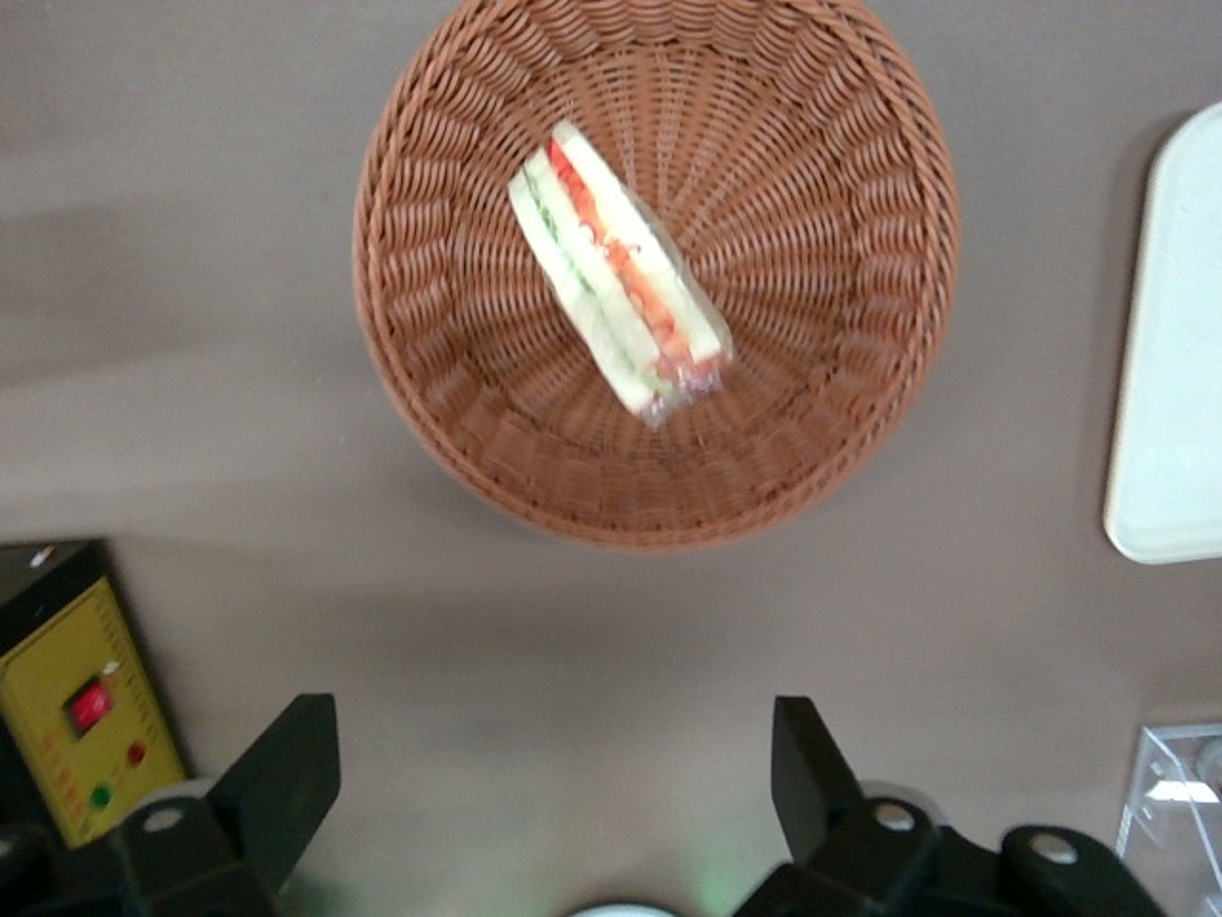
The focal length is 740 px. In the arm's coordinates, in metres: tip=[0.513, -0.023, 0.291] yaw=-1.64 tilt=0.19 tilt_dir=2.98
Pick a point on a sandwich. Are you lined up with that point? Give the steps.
Sandwich: pixel (615, 268)
Where the gripper would land: (599, 389)
Offset right in the image ≈ 0.012 m
Offset up in the image ≈ 0.075 m
Image right, in the arm's axes = (cos(yaw), sin(yaw)) = (cos(-1.64), sin(-1.64)) = (-0.069, -0.998)
Image up, in the arm's axes = (-sin(yaw), cos(yaw)) = (0.998, -0.069)
Move = offset right · image right + offset up · image up = 0.012 · (-0.069, -0.998) + 0.075 · (0.998, -0.069) = (0.074, -0.017) m
New position = tip + move = (0.513, -0.023) + (0.074, -0.017) = (0.587, -0.040) m
Length of the move = √(0.074² + (-0.017)²) = 0.076 m
Lined up (within 0.02 m)? 0.076 ≥ 0.02, so no
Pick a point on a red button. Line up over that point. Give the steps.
Red button: pixel (77, 709)
Where the gripper would land: (599, 389)
Offset right in the image ≈ -0.311 m
Offset up in the image ≈ -0.176 m
Image right, in the arm's axes = (cos(yaw), sin(yaw)) = (cos(-1.64), sin(-1.64)) = (-0.069, -0.998)
Image up, in the arm's axes = (-sin(yaw), cos(yaw)) = (0.998, -0.069)
Move = offset right · image right + offset up · image up = -0.311 · (-0.069, -0.998) + (-0.176) · (0.998, -0.069) = (-0.154, 0.323) m
New position = tip + move = (0.513, -0.023) + (-0.154, 0.323) = (0.359, 0.300) m
Length of the move = √((-0.154)² + 0.323²) = 0.358 m
Lined up before the move (within 0.02 m)? 0.358 ≥ 0.02, so no
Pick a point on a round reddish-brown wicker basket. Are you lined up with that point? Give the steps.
Round reddish-brown wicker basket: pixel (440, 440)
Where the gripper would land: (599, 389)
Offset right in the image ≈ -0.083 m
Offset up in the image ≈ -0.017 m
Image right, in the arm's axes = (cos(yaw), sin(yaw)) = (cos(-1.64), sin(-1.64)) = (-0.069, -0.998)
Image up, in the arm's axes = (-sin(yaw), cos(yaw)) = (0.998, -0.069)
Move = offset right · image right + offset up · image up = -0.083 · (-0.069, -0.998) + (-0.017) · (0.998, -0.069) = (-0.011, 0.084) m
New position = tip + move = (0.513, -0.023) + (-0.011, 0.084) = (0.502, 0.061) m
Length of the move = √((-0.011)² + 0.084²) = 0.085 m
Lined up (within 0.02 m)? 0.085 ≥ 0.02, so no
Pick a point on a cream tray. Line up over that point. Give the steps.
Cream tray: pixel (1169, 344)
Where the gripper would land: (599, 389)
Offset right in the image ≈ 0.329 m
Offset up in the image ≈ 0.020 m
Image right, in the arm's axes = (cos(yaw), sin(yaw)) = (cos(-1.64), sin(-1.64)) = (-0.069, -0.998)
Image up, in the arm's axes = (-sin(yaw), cos(yaw)) = (0.998, -0.069)
Move = offset right · image right + offset up · image up = 0.329 · (-0.069, -0.998) + 0.020 · (0.998, -0.069) = (-0.003, -0.330) m
New position = tip + move = (0.513, -0.023) + (-0.003, -0.330) = (0.510, -0.353) m
Length of the move = √((-0.003)² + (-0.330)²) = 0.330 m
Lined up before the move (within 0.02 m)? 0.330 ≥ 0.02, so no
